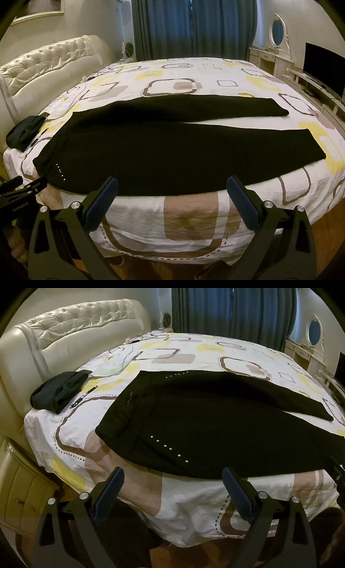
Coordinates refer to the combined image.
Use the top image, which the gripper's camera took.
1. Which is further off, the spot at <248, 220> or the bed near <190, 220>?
bed near <190, 220>
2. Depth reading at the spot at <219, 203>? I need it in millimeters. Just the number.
184
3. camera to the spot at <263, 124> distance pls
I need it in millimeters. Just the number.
333
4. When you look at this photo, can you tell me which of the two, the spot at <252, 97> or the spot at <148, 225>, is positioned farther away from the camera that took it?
spot at <252, 97>
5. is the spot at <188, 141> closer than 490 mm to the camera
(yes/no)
Yes
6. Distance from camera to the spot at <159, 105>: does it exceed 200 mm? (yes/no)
Yes
